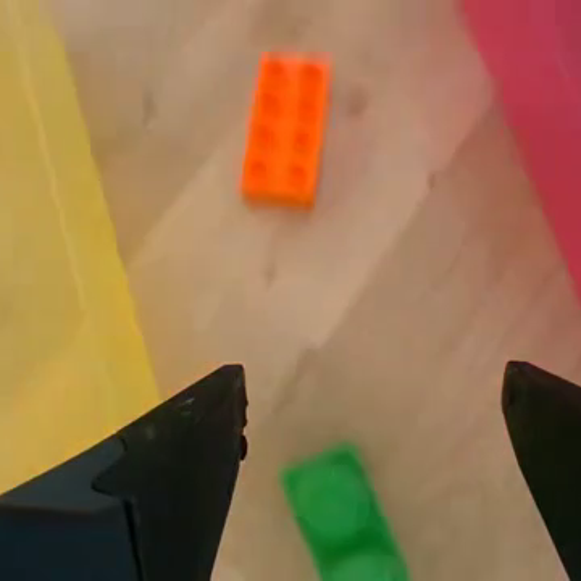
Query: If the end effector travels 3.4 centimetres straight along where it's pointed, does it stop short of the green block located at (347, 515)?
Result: Yep
